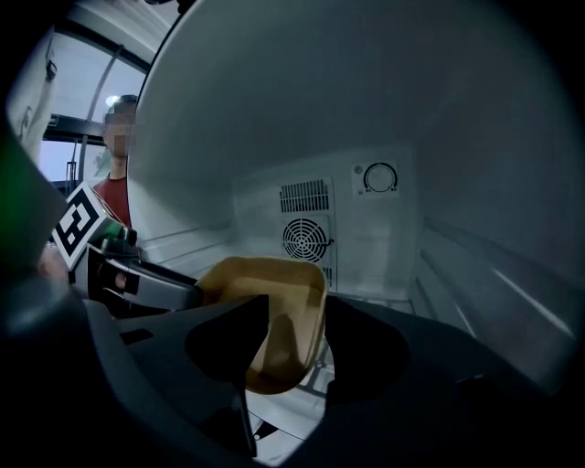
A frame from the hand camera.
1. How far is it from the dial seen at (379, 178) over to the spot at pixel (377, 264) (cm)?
Around 12.5cm.
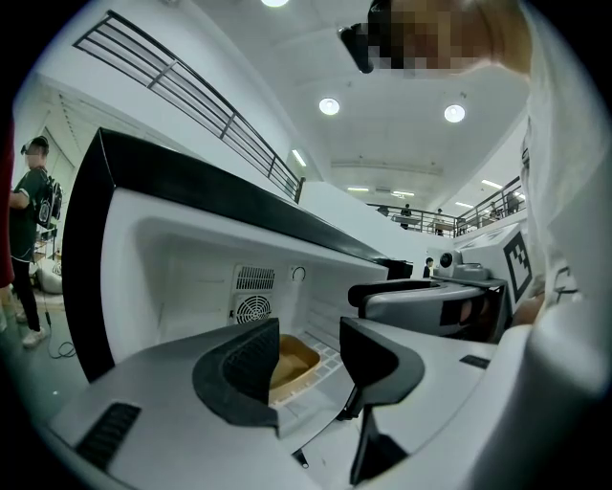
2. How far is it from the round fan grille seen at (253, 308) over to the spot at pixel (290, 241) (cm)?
Around 25.7cm.
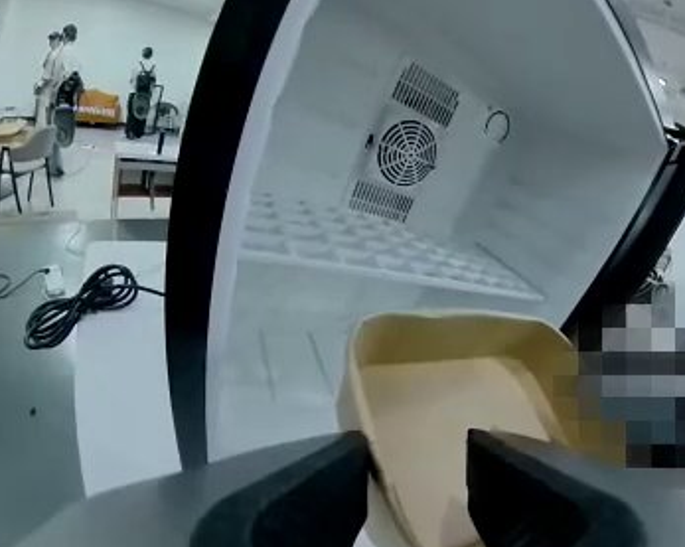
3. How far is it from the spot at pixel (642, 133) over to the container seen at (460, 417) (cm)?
Around 34.5cm.
